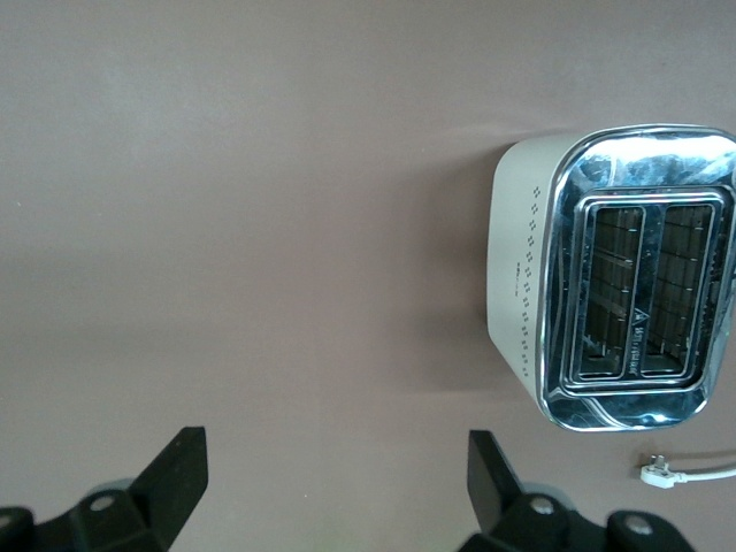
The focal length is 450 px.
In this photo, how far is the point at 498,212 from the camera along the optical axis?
459 mm

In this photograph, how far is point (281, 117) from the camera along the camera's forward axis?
47.2 centimetres

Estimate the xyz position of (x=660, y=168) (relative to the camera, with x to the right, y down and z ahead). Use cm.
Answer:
(20.8, -7.9, 31.7)

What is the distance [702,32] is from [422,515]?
2.164 ft

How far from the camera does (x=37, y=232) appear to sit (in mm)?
497

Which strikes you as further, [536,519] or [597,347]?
[597,347]

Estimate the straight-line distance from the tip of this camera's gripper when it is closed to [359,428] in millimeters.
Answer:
426

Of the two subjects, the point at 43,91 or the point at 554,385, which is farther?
the point at 43,91

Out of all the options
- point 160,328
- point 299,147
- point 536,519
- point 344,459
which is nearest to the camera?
point 536,519

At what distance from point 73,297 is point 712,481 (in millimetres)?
856

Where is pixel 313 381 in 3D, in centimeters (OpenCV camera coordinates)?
(-7.1, 12.8, 55.1)

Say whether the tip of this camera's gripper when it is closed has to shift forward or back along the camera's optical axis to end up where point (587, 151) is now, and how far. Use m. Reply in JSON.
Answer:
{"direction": "forward", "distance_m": 0.155}

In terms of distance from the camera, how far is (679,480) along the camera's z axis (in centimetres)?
57.7

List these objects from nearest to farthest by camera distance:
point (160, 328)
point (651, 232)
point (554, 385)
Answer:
point (651, 232), point (554, 385), point (160, 328)

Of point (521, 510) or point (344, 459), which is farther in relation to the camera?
point (344, 459)

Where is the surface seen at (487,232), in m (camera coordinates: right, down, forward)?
(0.133, -0.051, 0.509)

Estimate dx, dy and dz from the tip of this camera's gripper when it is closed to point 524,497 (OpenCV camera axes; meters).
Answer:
(0.048, -0.006, -0.056)

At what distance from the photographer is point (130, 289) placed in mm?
516

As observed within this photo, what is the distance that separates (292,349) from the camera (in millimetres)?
539

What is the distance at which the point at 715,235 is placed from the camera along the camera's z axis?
1.088 feet

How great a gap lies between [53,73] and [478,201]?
18.49 inches

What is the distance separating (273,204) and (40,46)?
27.8 centimetres

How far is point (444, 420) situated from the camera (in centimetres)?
56.9

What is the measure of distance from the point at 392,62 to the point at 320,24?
82mm

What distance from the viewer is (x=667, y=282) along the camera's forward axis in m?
0.370

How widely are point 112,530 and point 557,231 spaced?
0.319 metres

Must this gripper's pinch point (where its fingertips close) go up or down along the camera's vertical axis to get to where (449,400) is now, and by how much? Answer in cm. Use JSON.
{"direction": "down", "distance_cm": 9.6}
